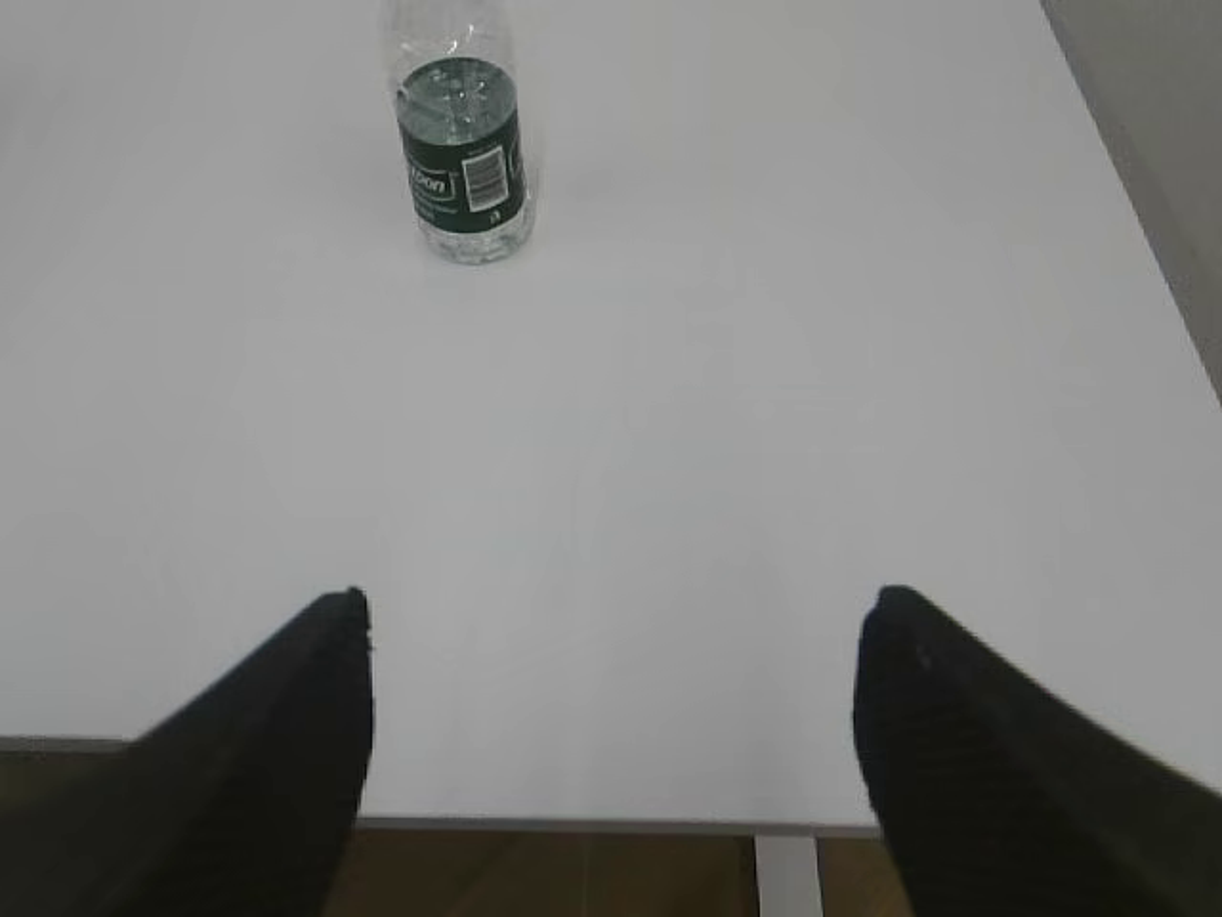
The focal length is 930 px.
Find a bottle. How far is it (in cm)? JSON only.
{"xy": [447, 48], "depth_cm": 38.2}
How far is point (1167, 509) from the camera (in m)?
0.378
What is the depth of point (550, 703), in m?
0.336
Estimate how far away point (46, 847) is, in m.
0.067
